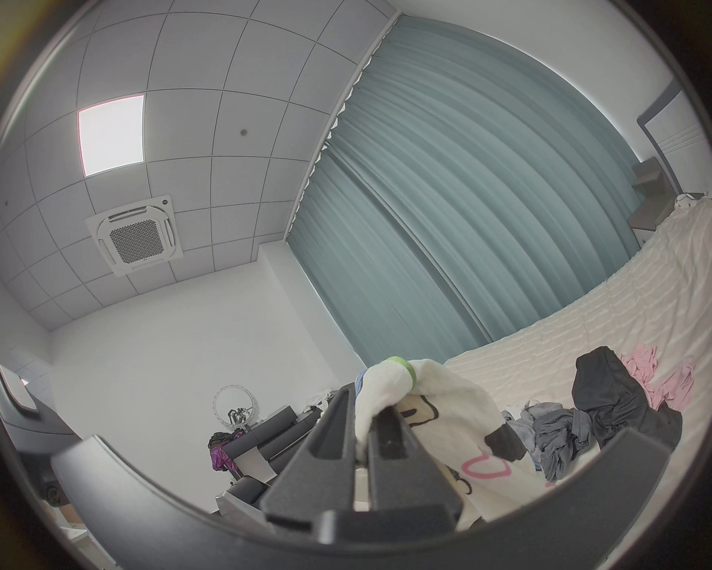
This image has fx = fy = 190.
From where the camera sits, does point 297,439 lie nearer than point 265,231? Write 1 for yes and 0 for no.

1

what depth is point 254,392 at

199 cm

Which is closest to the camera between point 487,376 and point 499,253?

point 487,376

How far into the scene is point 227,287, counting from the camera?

253 cm

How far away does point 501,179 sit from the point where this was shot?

97 cm

